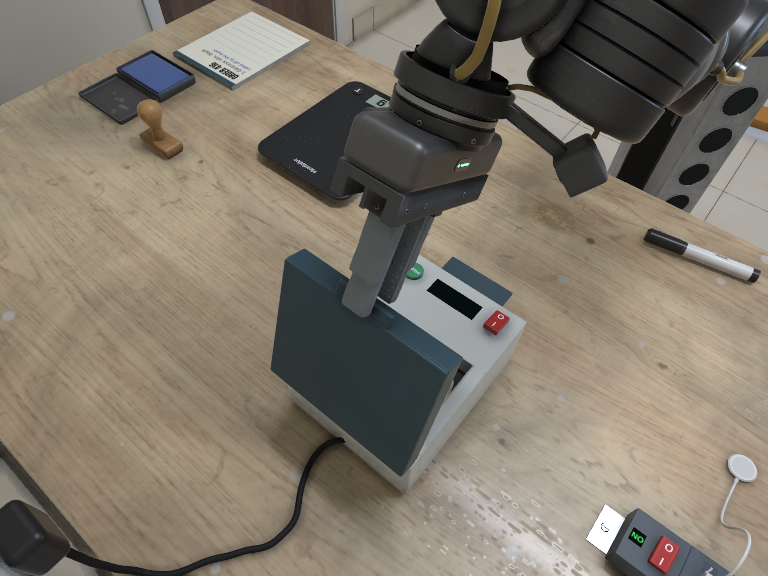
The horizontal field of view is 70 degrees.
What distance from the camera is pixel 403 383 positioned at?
387mm

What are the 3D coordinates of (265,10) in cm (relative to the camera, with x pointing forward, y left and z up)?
(102.6, 22.2, 52.0)

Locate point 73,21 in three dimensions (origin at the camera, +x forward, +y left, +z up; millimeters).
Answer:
(1562, 885, 760)

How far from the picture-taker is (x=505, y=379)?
1.933ft

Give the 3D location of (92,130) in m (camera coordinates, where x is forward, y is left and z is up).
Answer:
(0.816, 0.434, 0.235)

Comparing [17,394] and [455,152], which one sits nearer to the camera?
[455,152]

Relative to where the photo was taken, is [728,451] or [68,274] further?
[68,274]

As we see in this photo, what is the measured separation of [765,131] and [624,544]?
2376mm

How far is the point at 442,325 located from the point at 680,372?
27.9cm

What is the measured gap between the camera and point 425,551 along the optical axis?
489mm

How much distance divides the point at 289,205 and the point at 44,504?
0.43 meters

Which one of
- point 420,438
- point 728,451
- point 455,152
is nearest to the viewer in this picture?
point 455,152

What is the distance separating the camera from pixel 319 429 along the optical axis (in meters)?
0.55

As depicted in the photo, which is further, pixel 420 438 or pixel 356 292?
pixel 420 438

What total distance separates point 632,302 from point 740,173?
184.1 centimetres

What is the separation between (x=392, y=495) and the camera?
0.52 m

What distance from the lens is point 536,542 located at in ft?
1.62

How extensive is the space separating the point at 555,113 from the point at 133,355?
2108 mm

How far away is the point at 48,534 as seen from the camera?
0.31m

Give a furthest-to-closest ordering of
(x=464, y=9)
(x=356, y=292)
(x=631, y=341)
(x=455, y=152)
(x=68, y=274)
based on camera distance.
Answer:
(x=68, y=274) > (x=631, y=341) > (x=356, y=292) > (x=455, y=152) > (x=464, y=9)

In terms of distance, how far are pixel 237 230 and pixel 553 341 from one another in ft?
1.35

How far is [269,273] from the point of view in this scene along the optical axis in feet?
2.19

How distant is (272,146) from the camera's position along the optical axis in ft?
2.54
